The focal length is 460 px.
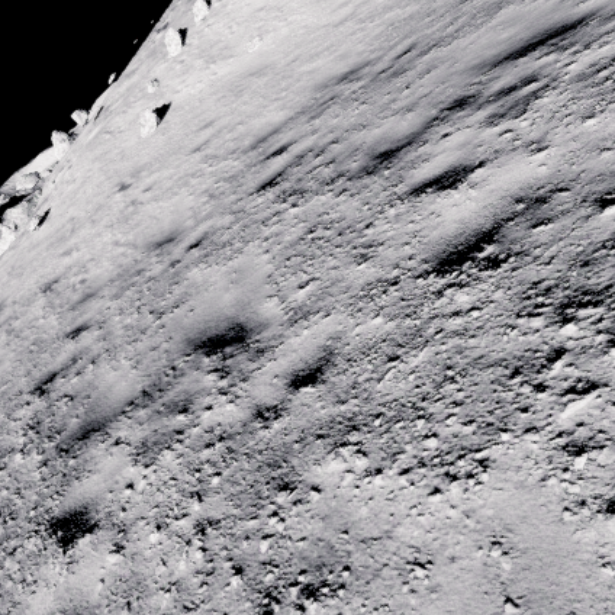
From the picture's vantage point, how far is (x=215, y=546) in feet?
8.69

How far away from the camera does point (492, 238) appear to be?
307 cm

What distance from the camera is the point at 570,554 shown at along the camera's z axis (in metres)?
1.53

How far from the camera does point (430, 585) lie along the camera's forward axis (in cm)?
176

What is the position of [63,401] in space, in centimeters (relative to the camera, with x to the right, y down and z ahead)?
(-288, 114, 558)

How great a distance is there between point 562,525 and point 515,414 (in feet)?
1.79

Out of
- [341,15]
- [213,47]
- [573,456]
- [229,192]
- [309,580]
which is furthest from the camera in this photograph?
[213,47]

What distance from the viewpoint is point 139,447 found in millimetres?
3896

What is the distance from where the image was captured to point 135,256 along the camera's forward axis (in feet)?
27.1

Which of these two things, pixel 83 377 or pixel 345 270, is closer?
pixel 345 270

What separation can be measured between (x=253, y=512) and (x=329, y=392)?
87 centimetres

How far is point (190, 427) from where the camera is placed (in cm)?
368

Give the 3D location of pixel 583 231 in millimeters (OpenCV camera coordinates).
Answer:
(1573, -422, 2608)

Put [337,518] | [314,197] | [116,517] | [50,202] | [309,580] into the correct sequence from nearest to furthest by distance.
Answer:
1. [309,580]
2. [337,518]
3. [116,517]
4. [314,197]
5. [50,202]

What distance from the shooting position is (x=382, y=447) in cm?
241

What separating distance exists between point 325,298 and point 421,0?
7.36 metres

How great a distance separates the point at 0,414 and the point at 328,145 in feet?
18.9

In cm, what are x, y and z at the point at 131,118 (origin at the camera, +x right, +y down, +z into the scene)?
(-535, -569, 1520)

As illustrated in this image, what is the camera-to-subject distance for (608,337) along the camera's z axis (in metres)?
2.04

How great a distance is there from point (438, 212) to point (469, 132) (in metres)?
1.07

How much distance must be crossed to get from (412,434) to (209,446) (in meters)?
1.67

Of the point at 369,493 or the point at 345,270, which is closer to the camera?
the point at 369,493

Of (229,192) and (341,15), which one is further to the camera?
(341,15)
